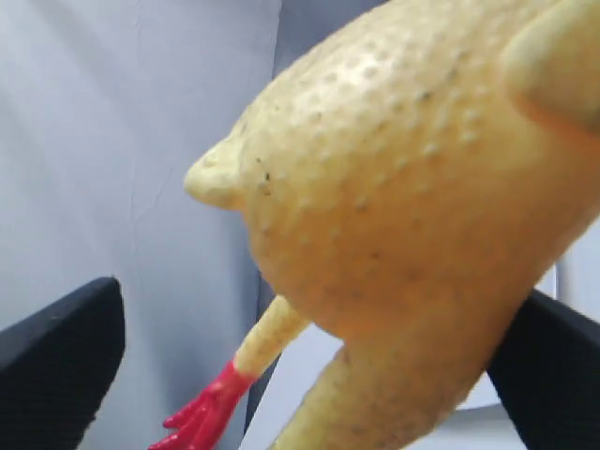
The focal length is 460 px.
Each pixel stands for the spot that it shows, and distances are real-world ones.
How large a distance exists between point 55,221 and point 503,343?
0.702 meters

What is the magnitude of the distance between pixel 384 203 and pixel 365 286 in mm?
15

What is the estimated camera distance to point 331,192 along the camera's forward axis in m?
0.075

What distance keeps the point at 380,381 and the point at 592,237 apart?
1.110 feet

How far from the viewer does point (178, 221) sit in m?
0.759

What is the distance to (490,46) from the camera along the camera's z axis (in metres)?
0.071

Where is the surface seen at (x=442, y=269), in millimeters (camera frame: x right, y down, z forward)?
(24, 11, 77)

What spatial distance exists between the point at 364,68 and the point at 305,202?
24 millimetres

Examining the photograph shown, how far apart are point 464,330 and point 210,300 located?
2.455 ft

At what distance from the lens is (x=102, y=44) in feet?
2.249

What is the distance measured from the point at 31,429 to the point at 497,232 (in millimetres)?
81

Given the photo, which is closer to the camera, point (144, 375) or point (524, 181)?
point (524, 181)

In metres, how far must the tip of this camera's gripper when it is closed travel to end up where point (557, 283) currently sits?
0.308

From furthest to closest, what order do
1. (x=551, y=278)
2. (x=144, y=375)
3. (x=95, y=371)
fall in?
1. (x=144, y=375)
2. (x=551, y=278)
3. (x=95, y=371)

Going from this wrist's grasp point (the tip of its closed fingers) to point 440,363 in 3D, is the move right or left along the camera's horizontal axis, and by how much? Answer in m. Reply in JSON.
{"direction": "right", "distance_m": 0.024}

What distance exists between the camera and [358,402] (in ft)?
0.283

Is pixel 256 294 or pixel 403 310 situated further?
pixel 256 294

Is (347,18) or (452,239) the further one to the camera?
(347,18)

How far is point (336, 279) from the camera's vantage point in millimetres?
80

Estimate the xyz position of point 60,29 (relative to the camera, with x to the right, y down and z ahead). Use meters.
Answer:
(-0.337, -0.248, 0.661)

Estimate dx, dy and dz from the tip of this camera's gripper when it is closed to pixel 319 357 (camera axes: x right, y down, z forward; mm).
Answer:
(25, 163, 468)

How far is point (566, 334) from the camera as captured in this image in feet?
0.282

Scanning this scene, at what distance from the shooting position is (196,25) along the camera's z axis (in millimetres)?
731

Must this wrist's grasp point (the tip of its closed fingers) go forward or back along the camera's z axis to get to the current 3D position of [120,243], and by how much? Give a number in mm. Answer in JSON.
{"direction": "forward", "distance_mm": 600}

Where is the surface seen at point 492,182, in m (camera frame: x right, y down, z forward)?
(0.030, -0.003, 0.072)

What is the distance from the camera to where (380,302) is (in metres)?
0.080

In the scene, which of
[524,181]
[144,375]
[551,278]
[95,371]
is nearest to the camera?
[524,181]
